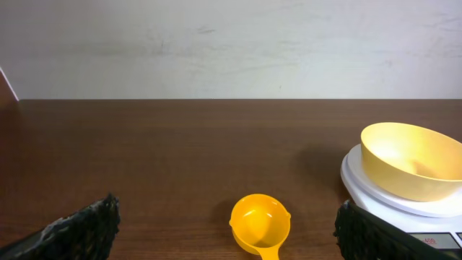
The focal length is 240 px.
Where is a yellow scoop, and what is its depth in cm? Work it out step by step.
Pixel: (260, 216)
Edges: (231, 213), (286, 236)
Size in the image = √((286 - 231)² + (236 - 213)²) = 60 px
Actual size ≈ 6.3 cm
Depth = focal length · actual size / size in the image = 240 · 6.3 / 60 = 25.2 cm
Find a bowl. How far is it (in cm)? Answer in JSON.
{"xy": [411, 154], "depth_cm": 33.0}
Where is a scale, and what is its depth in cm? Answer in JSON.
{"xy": [429, 220], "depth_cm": 26.3}
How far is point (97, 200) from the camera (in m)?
0.320
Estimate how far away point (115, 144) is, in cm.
43.8
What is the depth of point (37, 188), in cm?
33.8
